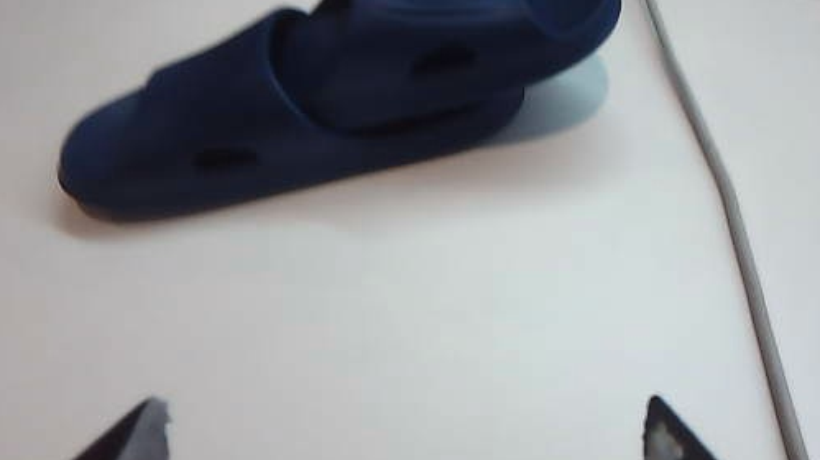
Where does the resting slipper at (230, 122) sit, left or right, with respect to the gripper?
left
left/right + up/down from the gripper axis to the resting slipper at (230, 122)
left 13.3cm, down 13.4cm
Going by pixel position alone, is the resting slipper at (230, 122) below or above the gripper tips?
above
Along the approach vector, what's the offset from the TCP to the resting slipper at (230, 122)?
approximately 28.9cm
